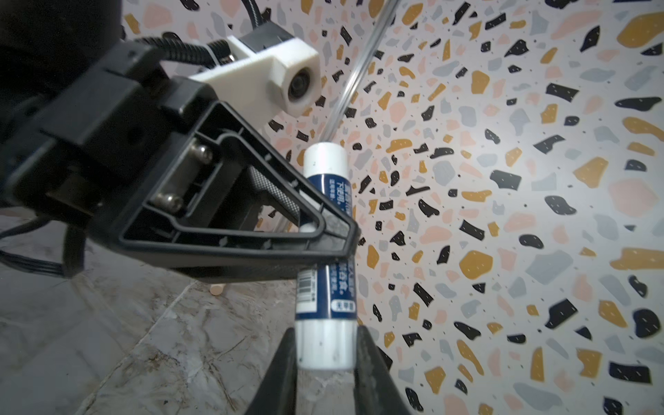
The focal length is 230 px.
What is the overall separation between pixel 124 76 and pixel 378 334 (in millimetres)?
693

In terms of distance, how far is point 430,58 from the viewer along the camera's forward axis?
67.3 centimetres

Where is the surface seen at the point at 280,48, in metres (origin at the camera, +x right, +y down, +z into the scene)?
(-0.026, -0.083, 0.132)

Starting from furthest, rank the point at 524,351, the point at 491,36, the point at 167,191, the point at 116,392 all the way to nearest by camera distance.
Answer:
the point at 491,36 → the point at 524,351 → the point at 116,392 → the point at 167,191

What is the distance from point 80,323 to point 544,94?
0.920 m

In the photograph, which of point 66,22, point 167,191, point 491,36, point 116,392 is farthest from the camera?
point 491,36

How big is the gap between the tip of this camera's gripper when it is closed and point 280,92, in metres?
0.125

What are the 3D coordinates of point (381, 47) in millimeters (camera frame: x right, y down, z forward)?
(185, -496, 782)

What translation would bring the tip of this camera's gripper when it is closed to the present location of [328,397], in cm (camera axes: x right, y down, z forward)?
(0.4, 28.1, 33.6)

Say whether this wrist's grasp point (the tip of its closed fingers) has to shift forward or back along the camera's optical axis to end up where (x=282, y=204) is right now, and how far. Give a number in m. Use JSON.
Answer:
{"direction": "forward", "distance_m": 0.029}

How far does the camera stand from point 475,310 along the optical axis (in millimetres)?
507

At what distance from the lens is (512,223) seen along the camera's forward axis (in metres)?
0.493

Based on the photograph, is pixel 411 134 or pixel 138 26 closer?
pixel 138 26

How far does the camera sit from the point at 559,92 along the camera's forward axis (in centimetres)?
48.7

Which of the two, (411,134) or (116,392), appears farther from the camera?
(411,134)

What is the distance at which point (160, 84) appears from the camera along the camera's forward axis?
9.1 cm

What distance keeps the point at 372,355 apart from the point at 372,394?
0.014 meters

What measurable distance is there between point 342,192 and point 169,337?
1.409ft

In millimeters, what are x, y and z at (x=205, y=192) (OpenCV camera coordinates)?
(-48, -5, 93)

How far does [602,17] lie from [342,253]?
764 millimetres

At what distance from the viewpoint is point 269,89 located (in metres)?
0.141

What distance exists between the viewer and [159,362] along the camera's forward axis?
0.340 meters

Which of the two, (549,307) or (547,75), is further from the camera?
(547,75)

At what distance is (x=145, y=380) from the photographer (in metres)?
0.313

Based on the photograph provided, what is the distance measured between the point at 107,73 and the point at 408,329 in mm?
667

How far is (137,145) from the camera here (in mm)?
83

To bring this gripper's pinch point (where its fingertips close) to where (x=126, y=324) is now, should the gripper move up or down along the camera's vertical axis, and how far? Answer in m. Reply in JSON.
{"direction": "down", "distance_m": 0.122}
